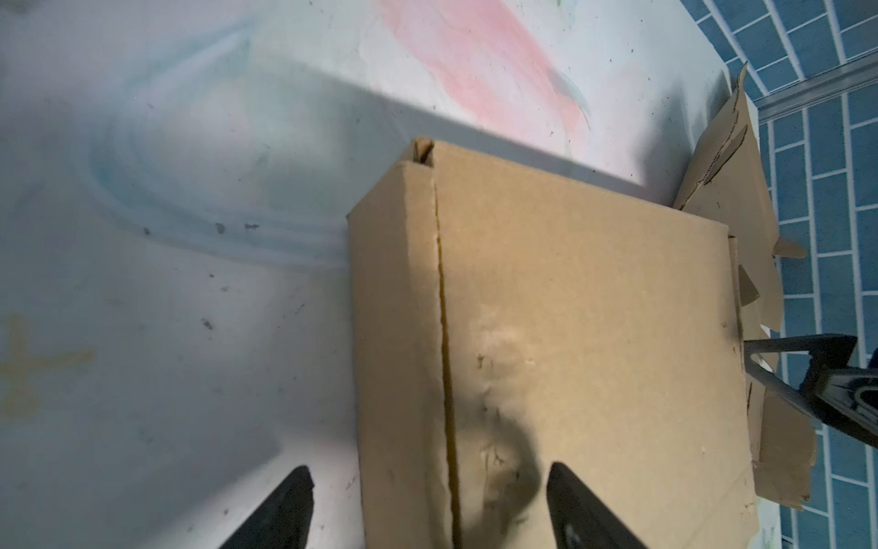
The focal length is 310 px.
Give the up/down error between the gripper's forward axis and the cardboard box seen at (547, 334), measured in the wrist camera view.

30 mm up.

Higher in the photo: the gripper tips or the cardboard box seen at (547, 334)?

The cardboard box seen at (547, 334).

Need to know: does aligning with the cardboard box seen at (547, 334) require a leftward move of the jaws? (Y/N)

N.

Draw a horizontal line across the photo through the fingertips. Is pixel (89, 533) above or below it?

Below.

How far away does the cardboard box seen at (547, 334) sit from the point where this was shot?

106 mm.

